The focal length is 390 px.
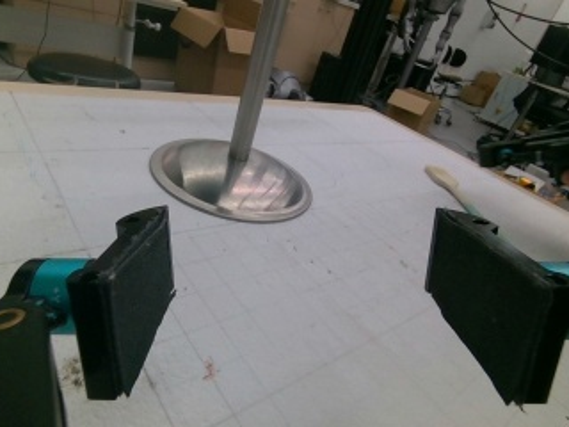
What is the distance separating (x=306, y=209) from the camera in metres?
0.339

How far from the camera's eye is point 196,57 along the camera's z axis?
2.286 meters

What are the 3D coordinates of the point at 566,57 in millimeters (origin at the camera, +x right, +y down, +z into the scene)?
(2150, -1192, 3054)

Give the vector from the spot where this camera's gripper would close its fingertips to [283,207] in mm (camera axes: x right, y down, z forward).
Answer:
(-5, -13, 213)

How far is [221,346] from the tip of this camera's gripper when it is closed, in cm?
10.6

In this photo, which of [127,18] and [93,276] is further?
[127,18]

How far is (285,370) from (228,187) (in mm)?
167

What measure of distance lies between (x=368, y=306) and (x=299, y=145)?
0.269 m

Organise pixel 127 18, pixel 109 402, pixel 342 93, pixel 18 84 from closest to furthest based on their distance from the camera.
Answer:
pixel 109 402 → pixel 18 84 → pixel 342 93 → pixel 127 18

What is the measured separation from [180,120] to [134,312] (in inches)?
15.49

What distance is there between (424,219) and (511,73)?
3.974 meters

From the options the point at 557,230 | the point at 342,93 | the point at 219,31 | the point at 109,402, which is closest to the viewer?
the point at 109,402

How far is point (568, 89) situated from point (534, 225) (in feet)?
11.592

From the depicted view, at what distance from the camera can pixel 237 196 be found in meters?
0.314

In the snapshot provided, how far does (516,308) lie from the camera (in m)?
0.074

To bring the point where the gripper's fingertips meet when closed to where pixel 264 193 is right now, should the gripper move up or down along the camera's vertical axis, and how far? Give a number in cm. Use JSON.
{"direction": "up", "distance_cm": 2.5}

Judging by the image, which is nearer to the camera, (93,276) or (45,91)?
(93,276)

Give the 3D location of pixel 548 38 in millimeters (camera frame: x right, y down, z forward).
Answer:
(2118, -1411, 3202)

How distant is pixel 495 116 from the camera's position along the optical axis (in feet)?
12.738

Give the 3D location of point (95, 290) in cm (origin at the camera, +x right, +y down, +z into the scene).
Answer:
(-3.2, 1.3, 6.3)

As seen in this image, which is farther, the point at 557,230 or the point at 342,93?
the point at 342,93

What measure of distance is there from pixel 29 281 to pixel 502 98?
4.411 m

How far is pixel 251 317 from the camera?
21.6 centimetres

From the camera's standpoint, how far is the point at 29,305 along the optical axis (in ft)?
0.200

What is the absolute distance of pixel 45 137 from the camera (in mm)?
317

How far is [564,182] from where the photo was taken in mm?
401

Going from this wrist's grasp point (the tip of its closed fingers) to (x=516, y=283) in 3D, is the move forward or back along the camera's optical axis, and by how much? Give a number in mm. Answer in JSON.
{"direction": "back", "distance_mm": 40}
